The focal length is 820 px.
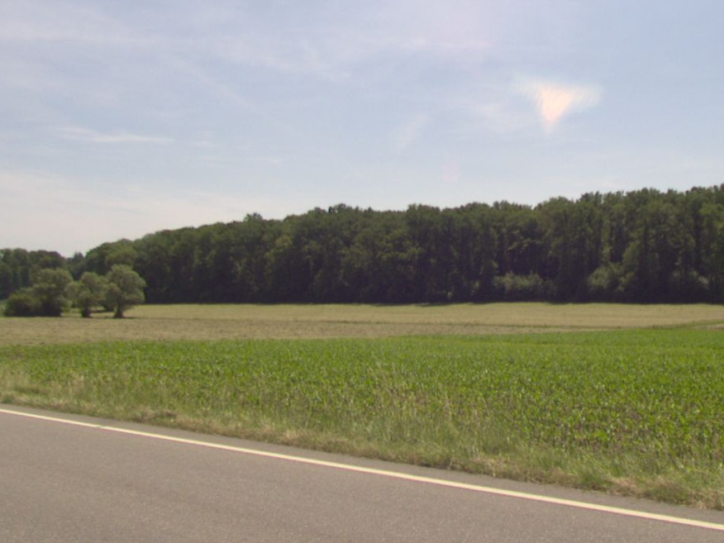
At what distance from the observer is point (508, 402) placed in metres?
22.9

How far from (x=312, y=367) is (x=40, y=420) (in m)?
24.2

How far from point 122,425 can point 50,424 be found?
1.15 m

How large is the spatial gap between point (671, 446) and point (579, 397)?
7.43 meters

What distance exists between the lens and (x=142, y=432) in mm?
10981

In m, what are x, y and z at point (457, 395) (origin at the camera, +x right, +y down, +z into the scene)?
(3.05, 3.85, 25.79)

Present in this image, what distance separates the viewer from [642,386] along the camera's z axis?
78.2ft

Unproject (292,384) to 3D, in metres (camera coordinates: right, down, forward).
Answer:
(-2.37, 3.86, 28.80)

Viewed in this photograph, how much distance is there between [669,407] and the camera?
2058 centimetres

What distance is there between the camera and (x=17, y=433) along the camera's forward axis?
11.4 metres

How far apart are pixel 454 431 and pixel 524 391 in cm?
1485

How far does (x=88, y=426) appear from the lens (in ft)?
38.8

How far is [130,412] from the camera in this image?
1335 cm

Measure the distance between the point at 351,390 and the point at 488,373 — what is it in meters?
7.30

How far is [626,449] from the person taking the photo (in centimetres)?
1584

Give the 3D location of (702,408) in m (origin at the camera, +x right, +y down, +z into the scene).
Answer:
(8.69, 3.41, 20.29)

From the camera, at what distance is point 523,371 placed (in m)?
31.8

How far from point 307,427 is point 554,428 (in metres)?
6.83
